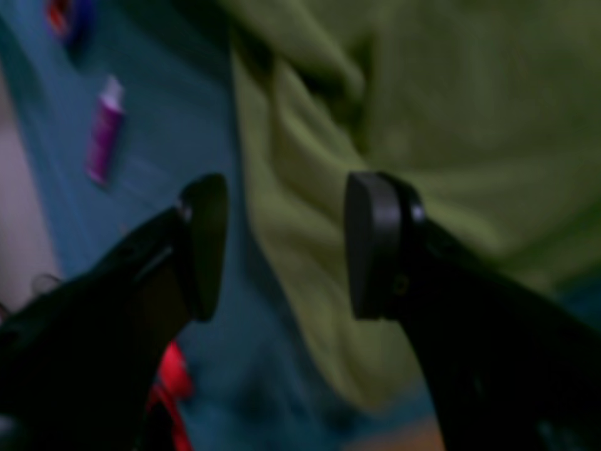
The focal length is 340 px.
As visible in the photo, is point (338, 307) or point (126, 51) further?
point (126, 51)

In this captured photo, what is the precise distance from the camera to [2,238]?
0.398m

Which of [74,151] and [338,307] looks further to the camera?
[74,151]

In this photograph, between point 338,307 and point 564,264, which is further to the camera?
point 338,307

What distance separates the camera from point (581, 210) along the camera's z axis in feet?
0.489

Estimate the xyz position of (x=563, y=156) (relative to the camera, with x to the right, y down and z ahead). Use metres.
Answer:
(0.117, -0.030, 0.151)

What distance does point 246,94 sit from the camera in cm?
21.4

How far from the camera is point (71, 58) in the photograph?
31.5 centimetres

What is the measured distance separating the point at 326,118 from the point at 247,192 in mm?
70

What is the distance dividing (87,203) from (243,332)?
0.199 meters

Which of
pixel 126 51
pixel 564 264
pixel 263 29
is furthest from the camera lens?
pixel 126 51

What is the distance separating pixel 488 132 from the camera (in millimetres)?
164

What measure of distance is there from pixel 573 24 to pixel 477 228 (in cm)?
9.5

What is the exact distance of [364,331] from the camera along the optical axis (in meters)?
0.193

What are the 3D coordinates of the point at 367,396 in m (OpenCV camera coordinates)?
(0.038, 0.097, 0.192)

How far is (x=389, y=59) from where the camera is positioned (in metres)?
0.182

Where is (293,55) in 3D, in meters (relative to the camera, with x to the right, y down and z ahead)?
(-0.004, -0.096, 0.193)

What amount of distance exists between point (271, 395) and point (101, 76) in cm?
29.8

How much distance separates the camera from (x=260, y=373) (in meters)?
0.236

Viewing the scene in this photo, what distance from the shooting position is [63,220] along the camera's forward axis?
1.088ft

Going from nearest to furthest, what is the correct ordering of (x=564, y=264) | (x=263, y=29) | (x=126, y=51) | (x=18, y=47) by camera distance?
(x=564, y=264), (x=263, y=29), (x=126, y=51), (x=18, y=47)

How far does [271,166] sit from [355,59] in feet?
0.258

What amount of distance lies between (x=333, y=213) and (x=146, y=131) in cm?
17.6
